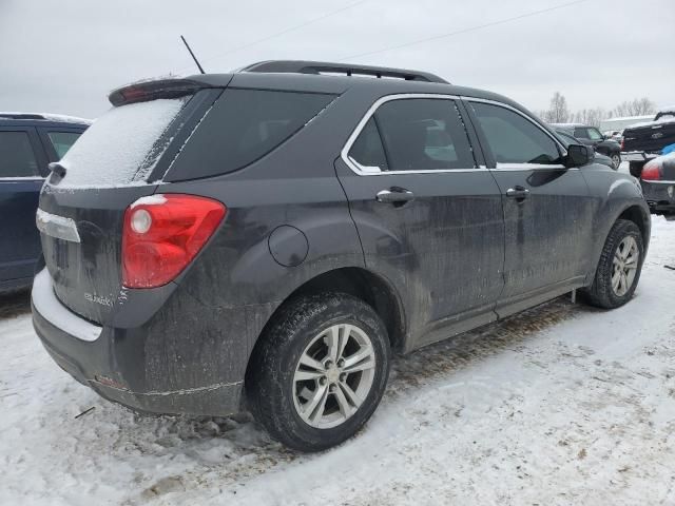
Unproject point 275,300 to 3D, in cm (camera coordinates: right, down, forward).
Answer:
(-25, 20, 218)

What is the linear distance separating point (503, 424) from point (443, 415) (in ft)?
0.98

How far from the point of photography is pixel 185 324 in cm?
202

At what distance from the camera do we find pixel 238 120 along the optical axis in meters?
2.24

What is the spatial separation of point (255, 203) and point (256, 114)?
444 mm

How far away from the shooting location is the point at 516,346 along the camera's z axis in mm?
3637

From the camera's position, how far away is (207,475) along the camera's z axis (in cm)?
231

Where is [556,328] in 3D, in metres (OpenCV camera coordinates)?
(1.64, 0.56, 3.95)

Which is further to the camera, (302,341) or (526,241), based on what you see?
(526,241)

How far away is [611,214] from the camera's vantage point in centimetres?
404

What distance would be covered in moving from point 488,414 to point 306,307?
1.18 meters

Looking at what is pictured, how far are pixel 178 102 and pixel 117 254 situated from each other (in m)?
0.71

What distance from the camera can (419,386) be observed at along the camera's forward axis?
10.1 ft

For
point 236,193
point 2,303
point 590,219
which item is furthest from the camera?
point 2,303

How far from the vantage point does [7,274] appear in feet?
14.8

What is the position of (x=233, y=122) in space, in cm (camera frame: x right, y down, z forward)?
(-44, -55, 223)

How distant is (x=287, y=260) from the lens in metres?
2.18

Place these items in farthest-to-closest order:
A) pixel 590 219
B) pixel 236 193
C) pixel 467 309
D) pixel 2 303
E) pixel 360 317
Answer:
pixel 2 303 → pixel 590 219 → pixel 467 309 → pixel 360 317 → pixel 236 193

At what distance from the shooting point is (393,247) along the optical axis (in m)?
2.57

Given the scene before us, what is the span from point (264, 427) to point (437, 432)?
86 centimetres

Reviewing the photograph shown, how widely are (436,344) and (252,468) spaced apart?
1.75 meters

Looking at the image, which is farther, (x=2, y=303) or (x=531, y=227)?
(x=2, y=303)

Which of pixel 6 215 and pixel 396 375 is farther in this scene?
pixel 6 215
